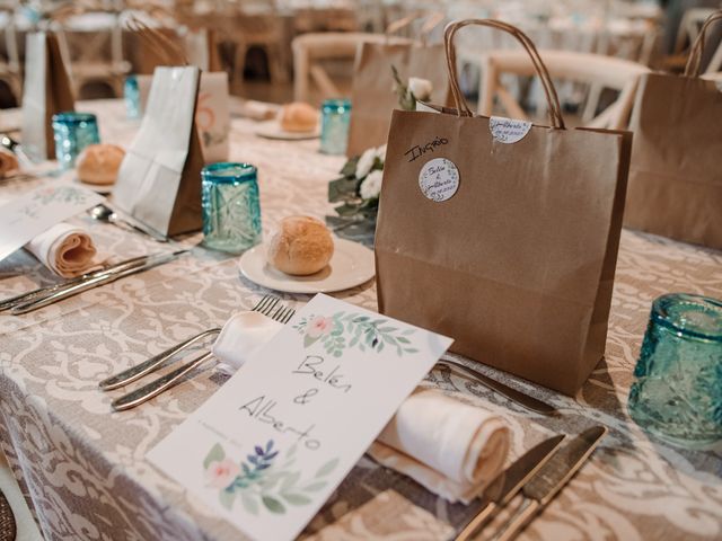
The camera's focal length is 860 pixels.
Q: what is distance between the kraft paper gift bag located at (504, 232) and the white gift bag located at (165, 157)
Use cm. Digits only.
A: 51.6
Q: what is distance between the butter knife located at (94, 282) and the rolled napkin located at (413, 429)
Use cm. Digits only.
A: 43.9
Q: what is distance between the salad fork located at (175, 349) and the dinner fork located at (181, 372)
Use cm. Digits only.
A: 3.4
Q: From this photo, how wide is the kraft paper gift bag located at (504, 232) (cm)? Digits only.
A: 22.0
